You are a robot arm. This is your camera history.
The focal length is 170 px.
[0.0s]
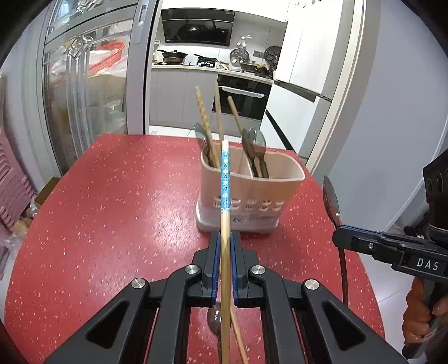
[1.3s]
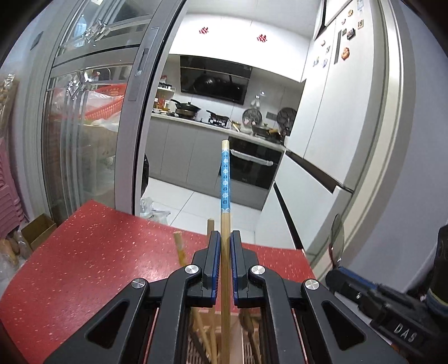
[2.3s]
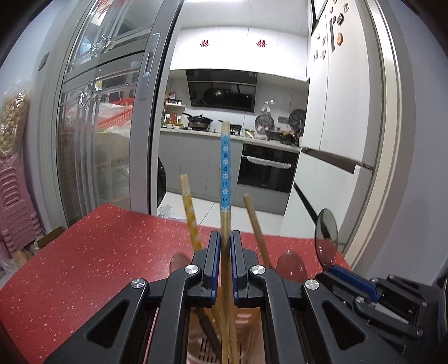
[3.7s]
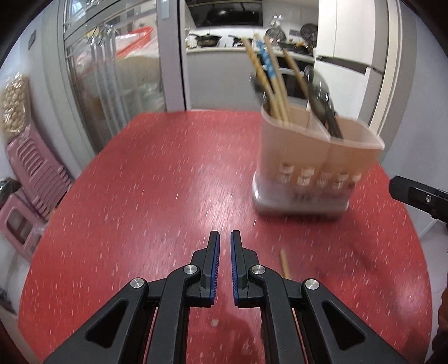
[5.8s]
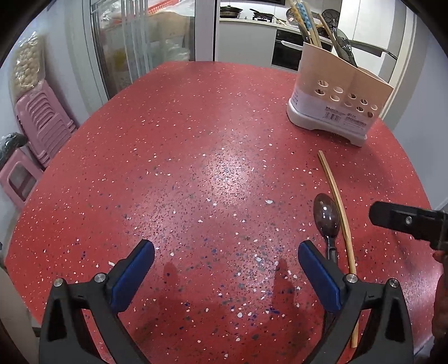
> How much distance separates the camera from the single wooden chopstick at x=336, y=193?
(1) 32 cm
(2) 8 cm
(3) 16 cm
3
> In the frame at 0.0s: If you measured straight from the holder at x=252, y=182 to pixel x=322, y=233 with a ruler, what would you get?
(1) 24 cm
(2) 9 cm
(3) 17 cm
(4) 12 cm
1
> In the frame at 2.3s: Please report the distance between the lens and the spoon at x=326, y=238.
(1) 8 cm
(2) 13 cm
2
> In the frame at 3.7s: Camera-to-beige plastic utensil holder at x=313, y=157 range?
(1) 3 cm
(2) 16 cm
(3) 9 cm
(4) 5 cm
2
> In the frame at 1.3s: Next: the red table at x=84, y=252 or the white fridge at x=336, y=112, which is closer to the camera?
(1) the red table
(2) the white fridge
1
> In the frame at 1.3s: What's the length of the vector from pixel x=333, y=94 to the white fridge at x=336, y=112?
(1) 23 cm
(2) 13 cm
2
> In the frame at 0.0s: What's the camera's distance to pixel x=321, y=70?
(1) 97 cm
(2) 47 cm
2
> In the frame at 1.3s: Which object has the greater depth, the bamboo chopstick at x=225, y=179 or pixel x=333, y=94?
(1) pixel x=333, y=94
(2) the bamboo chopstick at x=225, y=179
1
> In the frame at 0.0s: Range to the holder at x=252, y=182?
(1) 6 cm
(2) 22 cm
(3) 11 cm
2
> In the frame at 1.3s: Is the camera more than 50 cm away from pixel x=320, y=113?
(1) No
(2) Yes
2
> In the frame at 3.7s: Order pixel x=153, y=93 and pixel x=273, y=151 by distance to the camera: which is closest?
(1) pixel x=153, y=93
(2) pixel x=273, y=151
2
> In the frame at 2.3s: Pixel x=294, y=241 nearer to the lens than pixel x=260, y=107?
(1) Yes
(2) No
1
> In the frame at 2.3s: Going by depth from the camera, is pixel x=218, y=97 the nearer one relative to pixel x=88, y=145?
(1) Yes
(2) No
2
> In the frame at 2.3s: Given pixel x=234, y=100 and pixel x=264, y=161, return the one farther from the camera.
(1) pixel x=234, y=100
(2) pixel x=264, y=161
1
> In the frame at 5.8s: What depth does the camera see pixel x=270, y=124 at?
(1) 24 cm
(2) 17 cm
1
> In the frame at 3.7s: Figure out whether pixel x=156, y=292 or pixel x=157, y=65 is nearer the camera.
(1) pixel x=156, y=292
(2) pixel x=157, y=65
1
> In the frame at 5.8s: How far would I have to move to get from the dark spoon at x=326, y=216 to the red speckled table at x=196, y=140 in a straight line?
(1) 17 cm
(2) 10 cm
1
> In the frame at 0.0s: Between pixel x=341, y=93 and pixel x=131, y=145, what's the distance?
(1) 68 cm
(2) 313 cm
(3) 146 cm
1
